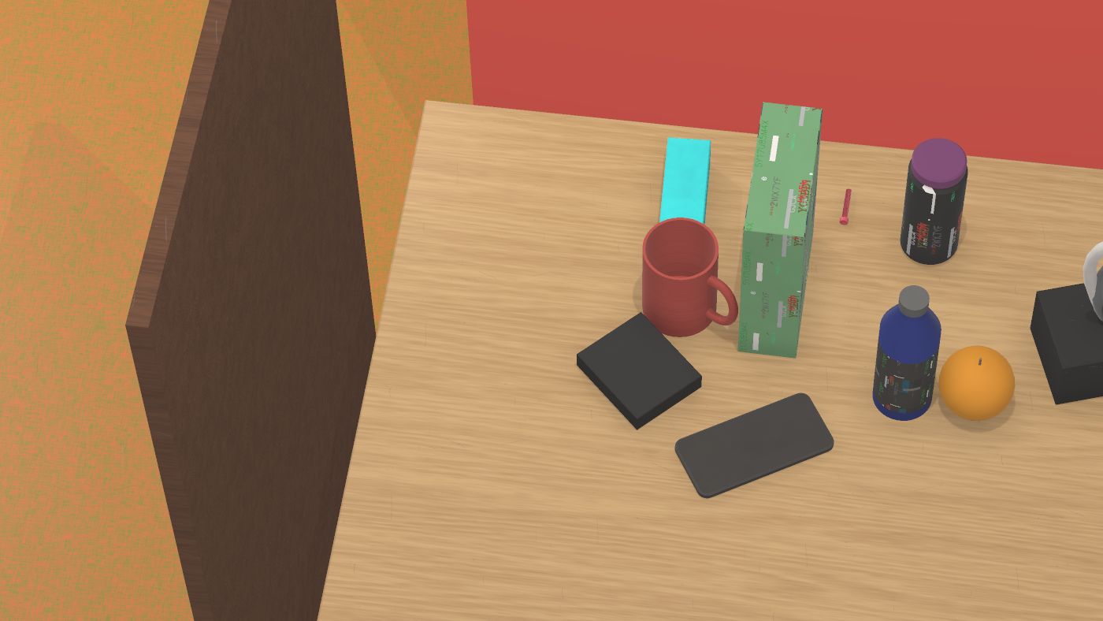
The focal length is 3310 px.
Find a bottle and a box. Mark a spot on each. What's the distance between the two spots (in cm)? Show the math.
Bottle: at (907, 356), depth ≈ 331.1 cm
Box: at (639, 370), depth ≈ 342.6 cm
Gap across the image ≈ 26.5 cm
Depth gap = 342.6 - 331.1 = 11.5 cm
Distance = √(gap across the image² + depth gap²) = √(26.5² + 11.5²) = 28.9 cm
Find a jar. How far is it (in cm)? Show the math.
Position in the image: (934, 201)
Edge pixels: (905, 197), (963, 205)
Apparent size = √((963 - 905)² + (205 - 197)²) = 59 px
Real size ≈ 6.0 cm
Distance = focal length · real size / apparent size = 3310 · 6.0 / 59 = 336.6 cm
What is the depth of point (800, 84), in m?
4.022
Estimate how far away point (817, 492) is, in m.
3.366
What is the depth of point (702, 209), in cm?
351.1
